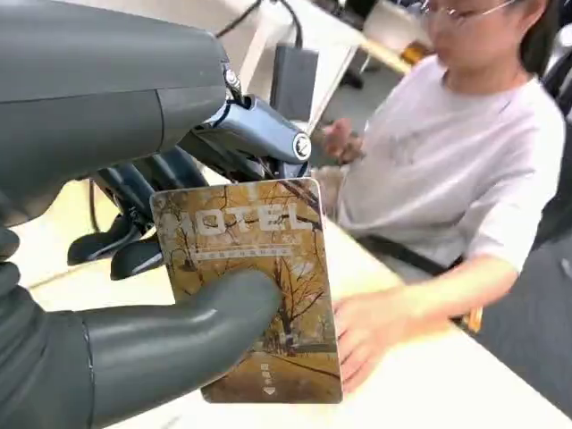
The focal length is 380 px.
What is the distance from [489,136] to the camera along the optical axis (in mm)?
546

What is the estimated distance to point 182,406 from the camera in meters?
0.293

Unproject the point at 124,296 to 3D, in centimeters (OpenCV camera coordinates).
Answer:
(-15.0, 7.6, 35.3)

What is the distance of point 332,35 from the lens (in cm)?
43.9

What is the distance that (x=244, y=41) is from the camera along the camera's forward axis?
35.8cm

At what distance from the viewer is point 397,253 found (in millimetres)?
685

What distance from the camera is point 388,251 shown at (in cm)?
69.1

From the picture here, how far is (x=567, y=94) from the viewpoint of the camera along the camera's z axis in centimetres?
140.8

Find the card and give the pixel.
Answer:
(306,302)

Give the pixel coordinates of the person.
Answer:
[450, 170]

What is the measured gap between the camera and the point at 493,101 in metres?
0.543
